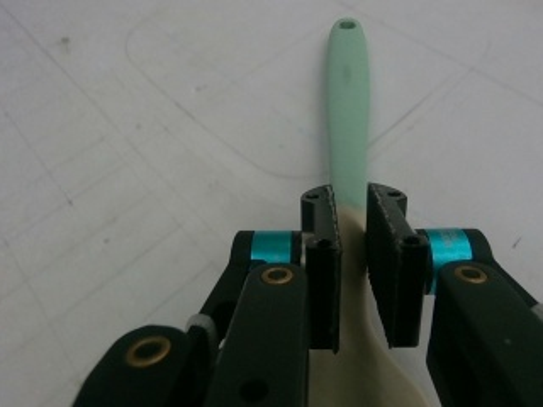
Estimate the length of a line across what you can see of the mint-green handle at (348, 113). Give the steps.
Real size ≈ 1.5 cm
Edges: (328, 113), (367, 113)
Size in pixels = 367 - 328 = 39 px
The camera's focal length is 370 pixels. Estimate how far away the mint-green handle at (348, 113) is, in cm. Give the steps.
Depth = focal length × real size / size in pixels = 370 × 1.5 / 39 = 14.2 cm
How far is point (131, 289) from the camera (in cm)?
10.9
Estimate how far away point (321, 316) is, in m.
0.074
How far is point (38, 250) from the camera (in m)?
0.118
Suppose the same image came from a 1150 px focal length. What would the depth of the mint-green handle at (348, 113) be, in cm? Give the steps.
Depth = focal length × real size / size in pixels = 1150 × 1.5 / 39 = 44.2 cm
